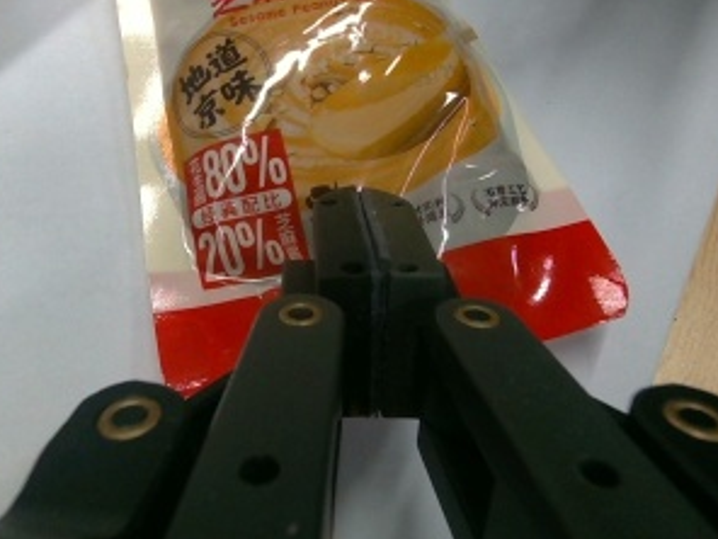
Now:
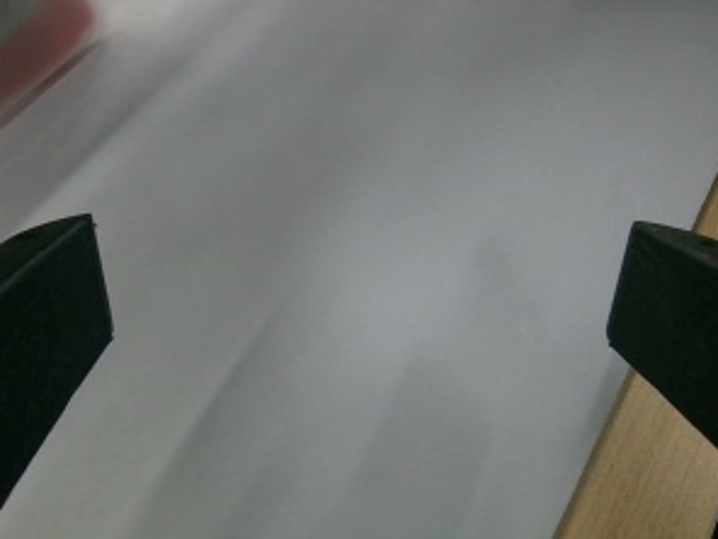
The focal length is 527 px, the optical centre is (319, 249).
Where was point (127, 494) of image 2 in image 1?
out of view
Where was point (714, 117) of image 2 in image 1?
[710, 135]
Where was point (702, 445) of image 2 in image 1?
hidden
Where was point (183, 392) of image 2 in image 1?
hidden
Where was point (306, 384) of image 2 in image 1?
hidden
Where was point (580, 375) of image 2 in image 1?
hidden
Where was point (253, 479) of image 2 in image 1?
out of view
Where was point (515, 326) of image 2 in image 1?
hidden
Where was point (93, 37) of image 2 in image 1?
out of view
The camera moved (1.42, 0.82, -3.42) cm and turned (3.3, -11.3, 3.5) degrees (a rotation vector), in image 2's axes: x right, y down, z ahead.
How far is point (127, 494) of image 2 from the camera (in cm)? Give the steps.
In image 1: out of view, so can't triangulate
Depth by eye ≈ 11.8 cm
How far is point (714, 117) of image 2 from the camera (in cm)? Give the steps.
In image 1: (710, 135)
Lens distortion: small
Without the rotation = (710, 135) rotated by (-3.3, 11.3, -3.5) degrees = (885, 116)
Disparity in x = 885 - 714 = 171 px
Pixels from centre = 885 - 319 = 566 px
Depth = (focal length × move right - pixels from centre × move ahead) / disparity = (527 × 1.42 - 566 × (-3.42)) / 171 = (748.34 - (-1935.72)) / 171 = 2684.06 / 171 = 15.7 cm
